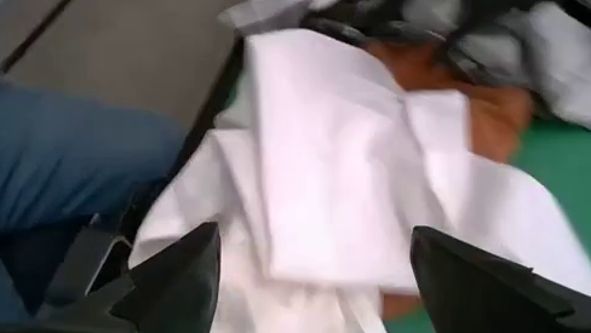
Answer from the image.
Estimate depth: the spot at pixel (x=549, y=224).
about 20.7 cm

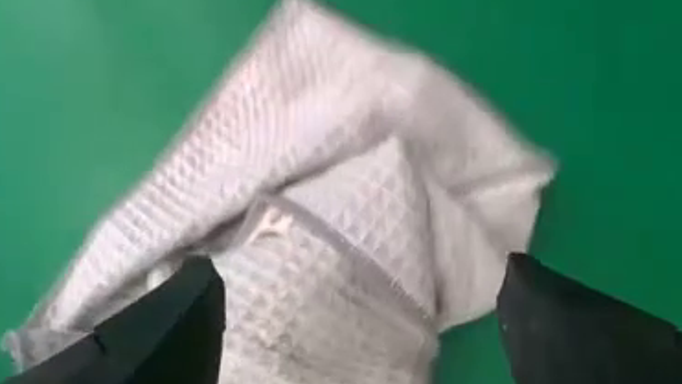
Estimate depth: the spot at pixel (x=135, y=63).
about 32.3 cm

